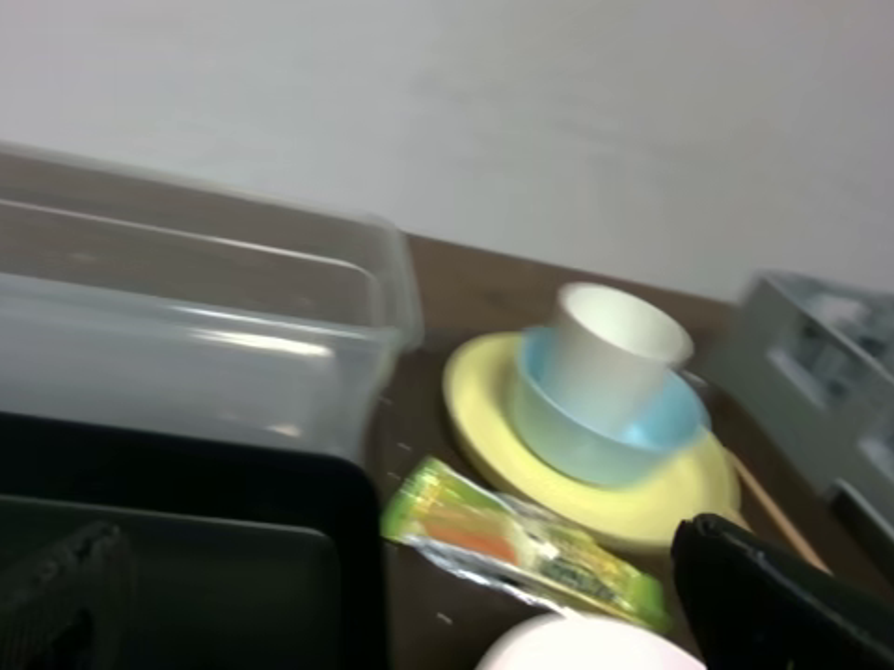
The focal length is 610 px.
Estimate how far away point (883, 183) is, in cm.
61.4
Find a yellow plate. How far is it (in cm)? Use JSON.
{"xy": [632, 514], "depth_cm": 34.3}
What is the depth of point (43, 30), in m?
0.500
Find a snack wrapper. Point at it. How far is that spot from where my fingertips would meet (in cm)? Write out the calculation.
Where the fingertips would meet: pixel (393, 549), depth ≈ 9.5 cm
Snack wrapper: pixel (488, 536), depth ≈ 30.3 cm
Forward = object depth − fingertip depth = 30.3 − 9.5 = 20.8 cm
Right of the fingertips ≈ 4.6 cm
Down from the fingertips ≈ 6.7 cm
Straight-line distance = √(forward² + right² + down²) = √(20.8² + 4.6² + 6.7²) = 22.3 cm
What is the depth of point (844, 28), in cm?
53.6
